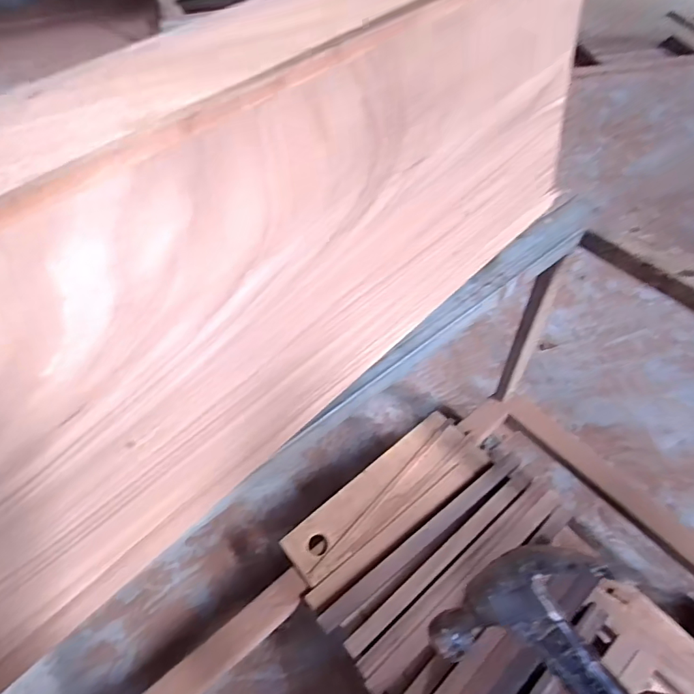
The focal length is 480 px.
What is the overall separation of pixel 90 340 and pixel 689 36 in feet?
9.44

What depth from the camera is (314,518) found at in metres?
0.98

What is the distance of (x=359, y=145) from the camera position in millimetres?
399

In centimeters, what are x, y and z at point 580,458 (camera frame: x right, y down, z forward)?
(50.7, 24.2, 103.3)

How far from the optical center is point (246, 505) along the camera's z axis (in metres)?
1.19

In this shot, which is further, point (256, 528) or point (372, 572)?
point (256, 528)

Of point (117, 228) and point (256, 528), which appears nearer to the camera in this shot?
point (117, 228)

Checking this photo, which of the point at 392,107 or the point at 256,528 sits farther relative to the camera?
the point at 256,528

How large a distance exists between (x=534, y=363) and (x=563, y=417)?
0.16m

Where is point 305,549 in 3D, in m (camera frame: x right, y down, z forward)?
(-0.082, 0.399, 0.940)

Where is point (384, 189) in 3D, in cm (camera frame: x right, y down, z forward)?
(3.5, -14.8, 44.7)

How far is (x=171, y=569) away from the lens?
3.602ft

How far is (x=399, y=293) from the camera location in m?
0.54

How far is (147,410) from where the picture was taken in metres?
0.37

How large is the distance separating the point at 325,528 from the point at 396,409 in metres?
0.46

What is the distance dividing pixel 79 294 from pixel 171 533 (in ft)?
0.85

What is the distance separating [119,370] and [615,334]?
4.851 feet

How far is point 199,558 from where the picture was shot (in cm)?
111.5

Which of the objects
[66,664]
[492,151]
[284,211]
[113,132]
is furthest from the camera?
[66,664]

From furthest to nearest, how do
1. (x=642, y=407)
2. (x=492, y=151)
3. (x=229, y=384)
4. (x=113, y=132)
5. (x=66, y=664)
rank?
1. (x=642, y=407)
2. (x=66, y=664)
3. (x=492, y=151)
4. (x=229, y=384)
5. (x=113, y=132)

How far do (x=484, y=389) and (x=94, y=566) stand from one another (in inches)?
43.93

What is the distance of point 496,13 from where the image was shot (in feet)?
1.46

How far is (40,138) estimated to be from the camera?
0.814 ft
